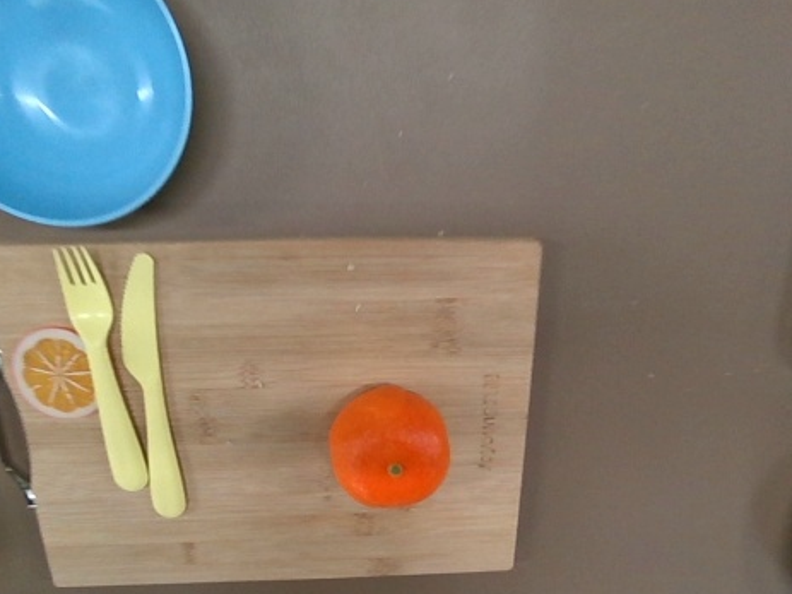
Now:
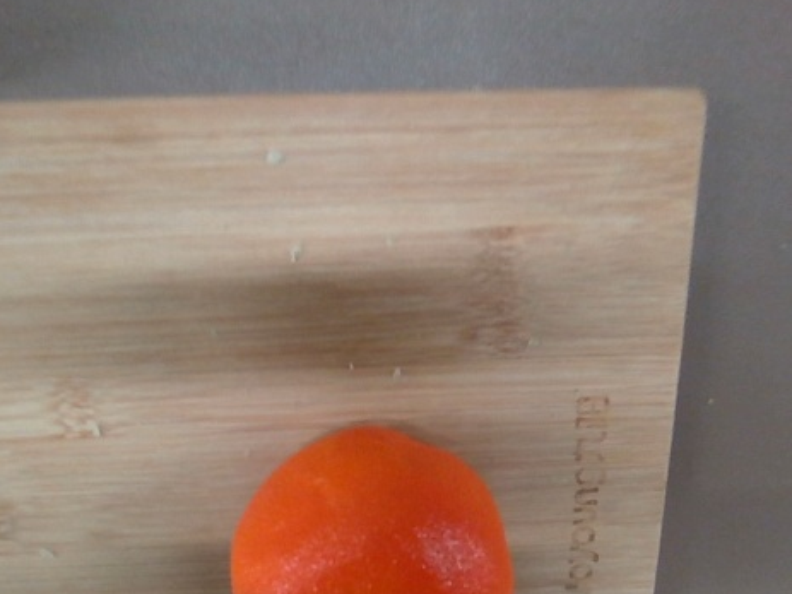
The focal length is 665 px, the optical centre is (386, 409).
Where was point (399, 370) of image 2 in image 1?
[402, 360]
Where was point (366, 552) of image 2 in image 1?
[390, 436]
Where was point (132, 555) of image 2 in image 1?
[270, 445]
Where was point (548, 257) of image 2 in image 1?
[470, 311]
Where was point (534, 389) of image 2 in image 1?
[464, 370]
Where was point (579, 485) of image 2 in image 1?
[485, 415]
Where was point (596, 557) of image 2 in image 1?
[493, 451]
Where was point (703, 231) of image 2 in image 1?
[544, 298]
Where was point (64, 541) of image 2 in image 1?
[238, 438]
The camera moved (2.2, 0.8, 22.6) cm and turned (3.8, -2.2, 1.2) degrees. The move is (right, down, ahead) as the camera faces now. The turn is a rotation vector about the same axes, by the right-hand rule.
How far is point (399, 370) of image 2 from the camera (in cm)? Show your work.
In image 1: (402, 360)
Lens distortion: small
Corrected for the turn = (402, 360) rotated by (-3.8, 2.2, -1.2) degrees = (427, 404)
Shift in y = 404 - 370 = 34 px
Pixels from centre = 404 - 409 = -5 px
Depth = (focal length * move down - pixels from centre * move ahead) / shift = (665 * 0.8 - (-5) * 22.6) / 34 = (532 - (-113)) / 34 = 645 / 34 = 19.0 cm
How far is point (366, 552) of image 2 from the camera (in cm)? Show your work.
In image 1: (390, 436)
Lens distortion: small
Corrected for the turn = (390, 436) rotated by (-3.8, 2.2, -1.2) degrees = (417, 480)
Shift in y = 480 - 552 = -72 px
Pixels from centre = 480 - 409 = 71 px
Depth = (focal length * move down - pixels from centre * move ahead) / shift = (665 * 0.8 - 71 * 22.6) / (-72) = (532 - 1604.6) / (-72) = -1072.6 / (-72) = 14.9 cm
